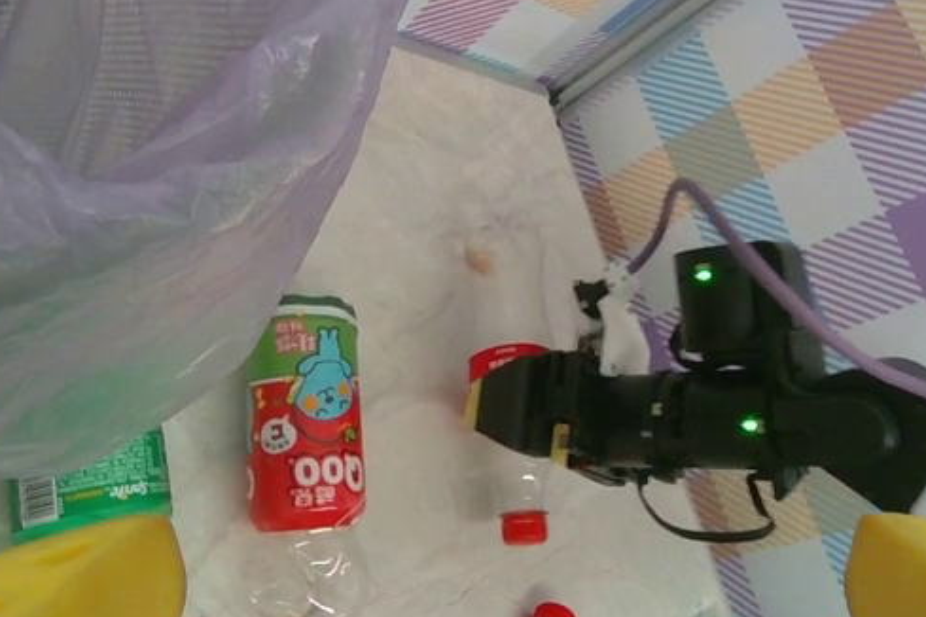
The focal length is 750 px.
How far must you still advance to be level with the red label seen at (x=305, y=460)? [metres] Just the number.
0.227
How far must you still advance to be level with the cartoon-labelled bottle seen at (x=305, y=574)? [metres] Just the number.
0.228
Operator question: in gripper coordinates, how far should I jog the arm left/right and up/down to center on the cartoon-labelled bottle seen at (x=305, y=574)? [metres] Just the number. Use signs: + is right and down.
-0.112, 0.257
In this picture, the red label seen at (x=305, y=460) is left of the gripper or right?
left
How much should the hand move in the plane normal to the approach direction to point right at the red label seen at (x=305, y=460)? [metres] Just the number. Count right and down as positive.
-0.102, 0.176
